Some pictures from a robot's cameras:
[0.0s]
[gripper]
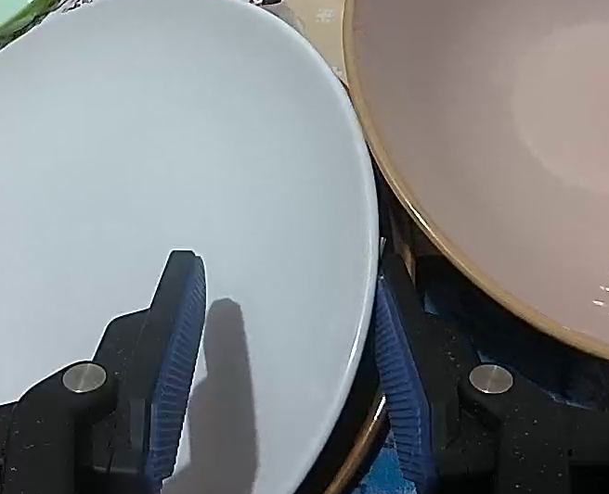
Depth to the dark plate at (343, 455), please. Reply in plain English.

The dark plate at (343, 455) has a depth from the camera of 11.9 centimetres.

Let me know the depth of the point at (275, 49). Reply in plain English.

The camera sees the point at (275, 49) at a depth of 14.1 centimetres.

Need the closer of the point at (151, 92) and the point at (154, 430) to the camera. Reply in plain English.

Between the point at (154, 430) and the point at (151, 92), the nearer to the camera turns out to be the point at (154, 430).

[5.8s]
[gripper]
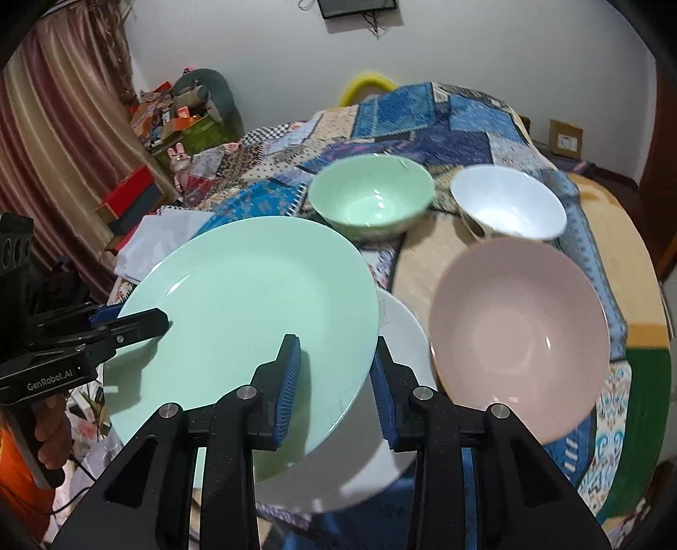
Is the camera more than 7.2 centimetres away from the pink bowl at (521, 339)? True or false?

true

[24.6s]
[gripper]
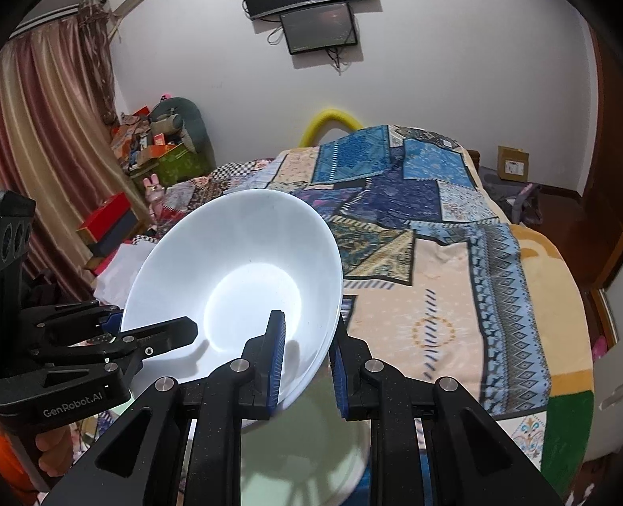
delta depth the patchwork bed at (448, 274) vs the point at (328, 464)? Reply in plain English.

Behind the point at (328, 464), at a greater camera distance, sits the patchwork bed at (448, 274), by 15.8 centimetres.

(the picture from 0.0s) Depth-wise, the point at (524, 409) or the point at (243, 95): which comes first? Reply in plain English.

Between the point at (524, 409) and the point at (243, 95), the one more in the foreground is the point at (524, 409).

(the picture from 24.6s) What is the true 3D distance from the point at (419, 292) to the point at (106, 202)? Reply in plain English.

Taking depth into account, the point at (419, 292) and the point at (106, 202) are 130.5 centimetres apart.

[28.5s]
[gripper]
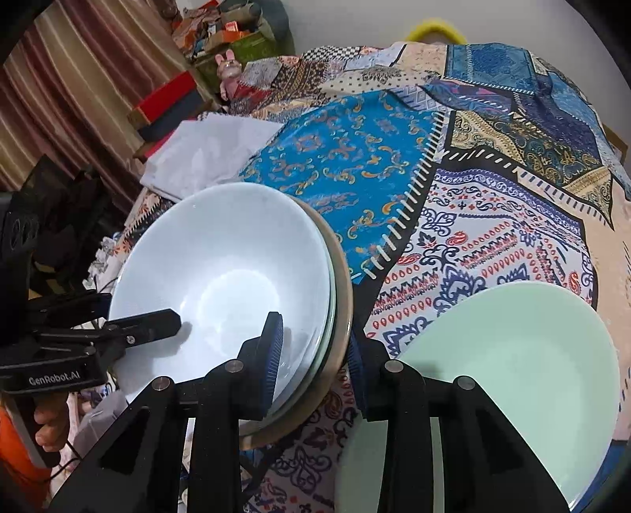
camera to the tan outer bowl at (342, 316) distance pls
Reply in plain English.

The camera sees the tan outer bowl at (342, 316) at a depth of 9.7 centimetres.

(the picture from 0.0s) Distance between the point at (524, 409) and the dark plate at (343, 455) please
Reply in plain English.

The direct distance between the point at (524, 409) and the dark plate at (343, 455) works out to 5.5 centimetres.

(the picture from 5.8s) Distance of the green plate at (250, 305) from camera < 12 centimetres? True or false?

false

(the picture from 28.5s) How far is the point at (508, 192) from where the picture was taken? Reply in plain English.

Relative to the camera, the point at (508, 192) sits at a depth of 14.9 centimetres.

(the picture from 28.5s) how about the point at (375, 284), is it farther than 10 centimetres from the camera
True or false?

true

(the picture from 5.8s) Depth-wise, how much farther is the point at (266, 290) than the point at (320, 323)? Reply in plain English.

Seen from the camera, the point at (266, 290) lies further off than the point at (320, 323) by about 2.6 centimetres.

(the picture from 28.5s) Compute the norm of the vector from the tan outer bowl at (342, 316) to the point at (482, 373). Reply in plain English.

The point at (482, 373) lies at a distance from the tan outer bowl at (342, 316) of about 8.5 centimetres.

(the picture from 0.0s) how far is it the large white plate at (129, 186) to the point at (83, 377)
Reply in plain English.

From the large white plate at (129, 186) to the point at (83, 377) it is 9.4 centimetres.

